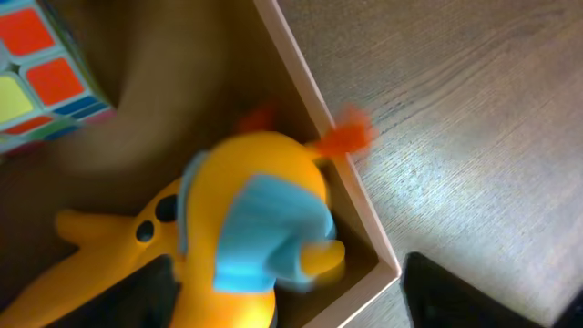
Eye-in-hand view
Given the surface at (208, 85) and the surface at (557, 274), the farther one from the lens is the surface at (557, 274).
The additional distance from the camera to the surface at (557, 56), beyond the surface at (30, 234), is 15 cm.
Of the surface at (56, 107) and the surface at (504, 37), the one in front from the camera's view is the surface at (56, 107).
The straight-line distance between the surface at (414, 219) and the surface at (30, 234) is 27 cm.
A straight line from the surface at (557, 56) to the surface at (56, 107) would be 44 cm long.
